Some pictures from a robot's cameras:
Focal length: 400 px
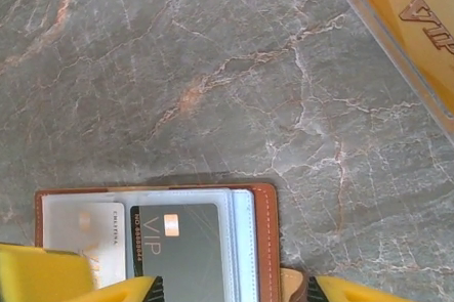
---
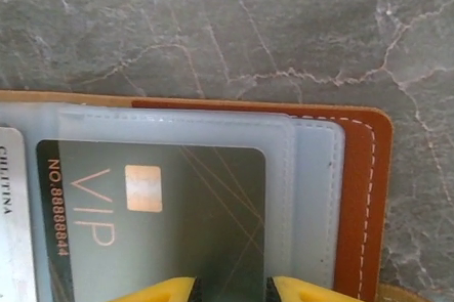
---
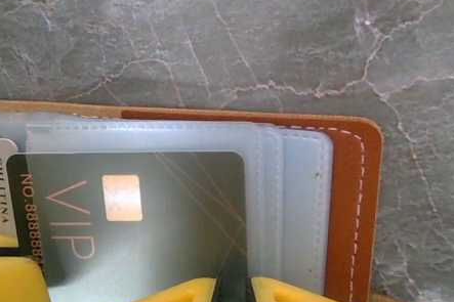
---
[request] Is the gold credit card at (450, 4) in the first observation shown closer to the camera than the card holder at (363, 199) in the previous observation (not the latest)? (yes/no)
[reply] no
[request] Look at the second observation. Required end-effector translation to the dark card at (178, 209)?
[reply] left: 1.3 centimetres / up: 2.0 centimetres / forward: 0.6 centimetres
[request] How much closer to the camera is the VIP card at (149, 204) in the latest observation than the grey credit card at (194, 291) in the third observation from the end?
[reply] 11.3 centimetres
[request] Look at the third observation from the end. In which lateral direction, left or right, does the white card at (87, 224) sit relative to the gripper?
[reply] left
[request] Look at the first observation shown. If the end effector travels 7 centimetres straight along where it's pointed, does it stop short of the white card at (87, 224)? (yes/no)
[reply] yes
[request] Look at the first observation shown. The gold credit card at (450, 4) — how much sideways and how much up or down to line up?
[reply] right: 7.3 centimetres / up: 5.6 centimetres
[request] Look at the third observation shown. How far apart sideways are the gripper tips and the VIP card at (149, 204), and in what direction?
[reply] left: 1.9 centimetres
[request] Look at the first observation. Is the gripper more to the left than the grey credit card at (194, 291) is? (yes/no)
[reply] no
